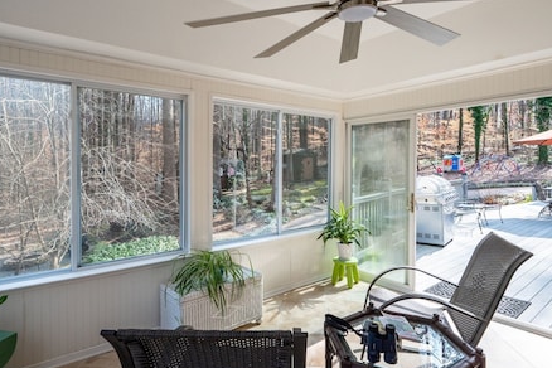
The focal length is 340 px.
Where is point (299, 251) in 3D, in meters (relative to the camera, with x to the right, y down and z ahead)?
(0.29, 0.83, 4.28)

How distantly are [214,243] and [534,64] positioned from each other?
3446mm

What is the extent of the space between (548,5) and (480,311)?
2.15m

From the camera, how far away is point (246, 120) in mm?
3806

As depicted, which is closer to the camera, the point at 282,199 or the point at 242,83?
the point at 242,83

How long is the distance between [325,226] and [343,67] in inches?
80.4

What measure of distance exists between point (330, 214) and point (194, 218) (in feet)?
6.73

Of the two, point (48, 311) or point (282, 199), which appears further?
point (282, 199)

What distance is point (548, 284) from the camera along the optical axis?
412 cm

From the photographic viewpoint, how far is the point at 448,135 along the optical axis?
10996mm

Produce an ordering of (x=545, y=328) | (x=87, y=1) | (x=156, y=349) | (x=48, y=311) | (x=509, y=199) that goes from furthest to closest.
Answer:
(x=509, y=199), (x=545, y=328), (x=48, y=311), (x=87, y=1), (x=156, y=349)

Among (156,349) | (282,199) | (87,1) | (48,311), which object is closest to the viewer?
(156,349)

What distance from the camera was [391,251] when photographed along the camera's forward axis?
14.2 feet

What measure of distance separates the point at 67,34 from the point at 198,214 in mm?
1874

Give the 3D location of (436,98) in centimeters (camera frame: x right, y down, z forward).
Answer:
(177, -94, 370)

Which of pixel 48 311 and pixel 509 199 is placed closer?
pixel 48 311

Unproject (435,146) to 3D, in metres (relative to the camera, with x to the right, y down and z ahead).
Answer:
(5.16, -1.23, 10.96)

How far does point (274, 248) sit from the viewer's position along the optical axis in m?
4.01

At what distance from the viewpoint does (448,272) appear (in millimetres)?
4600

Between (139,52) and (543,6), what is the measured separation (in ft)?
9.90

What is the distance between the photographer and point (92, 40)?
2.41 metres

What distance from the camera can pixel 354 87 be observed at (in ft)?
13.2

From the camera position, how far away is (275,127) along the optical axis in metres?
4.09
